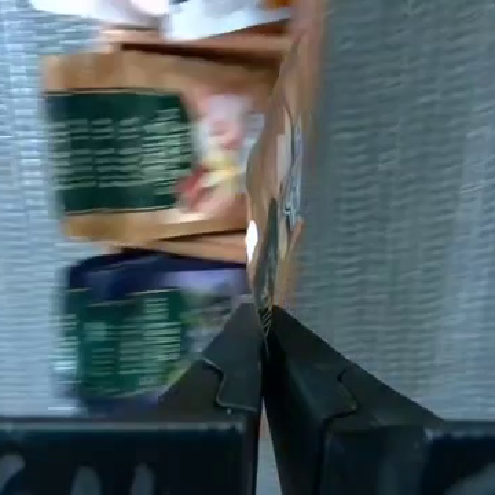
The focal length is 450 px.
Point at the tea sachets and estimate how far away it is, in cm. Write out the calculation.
Pixel: (128, 164)
Edge pixels: (160, 55), (160, 238)
Span in pixels = 238 − 55 = 183 px
Actual span ≈ 6.3 cm
Depth = focal length × actual span ÷ span in pixels = 450 × 6.3 ÷ 183 = 15.5 cm
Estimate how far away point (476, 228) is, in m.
0.194
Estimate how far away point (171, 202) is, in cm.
16.3
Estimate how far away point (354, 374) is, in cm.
7.0
